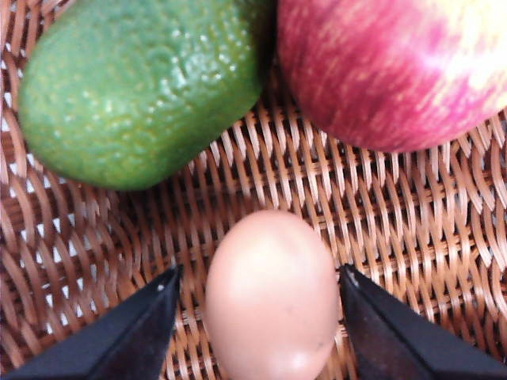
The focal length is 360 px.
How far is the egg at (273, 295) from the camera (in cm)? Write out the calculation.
Physical size ≈ 4.2 cm
Opposite edges: (206, 295), (337, 295)
Apparent size = 337 - 206 = 131 px
Distance from the camera = focal length · physical size / apparent size = 360 · 4.2 / 131 = 11.5 cm
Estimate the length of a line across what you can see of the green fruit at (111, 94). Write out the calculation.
Physical size ≈ 6.3 cm
Opposite edges: (20, 94), (258, 94)
Apparent size = 258 - 20 = 238 px
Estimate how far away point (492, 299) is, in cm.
14.0
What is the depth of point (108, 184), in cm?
10.3
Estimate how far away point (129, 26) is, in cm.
8.4
